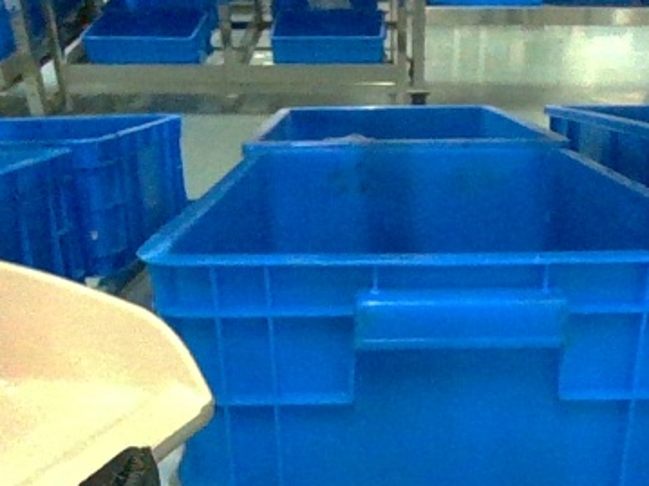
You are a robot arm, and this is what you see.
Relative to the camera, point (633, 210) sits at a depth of 0.518 meters.
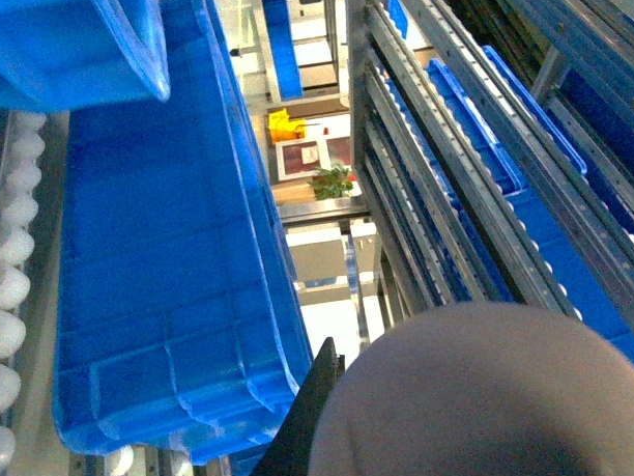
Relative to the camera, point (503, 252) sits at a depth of 0.630 meters.
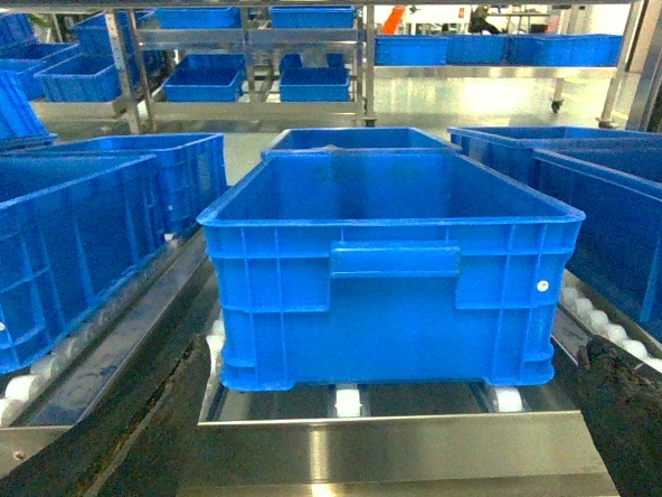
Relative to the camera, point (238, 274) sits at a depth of 0.368 meters.
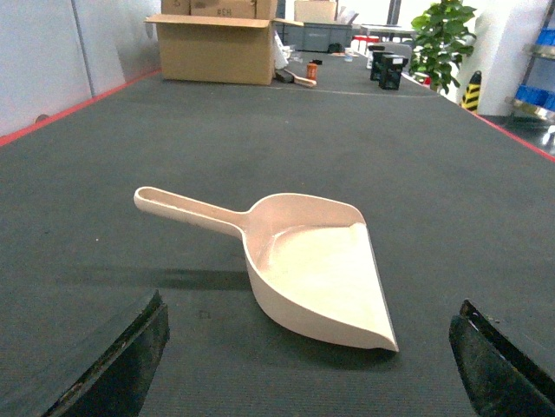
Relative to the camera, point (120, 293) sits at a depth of 0.387 meters.
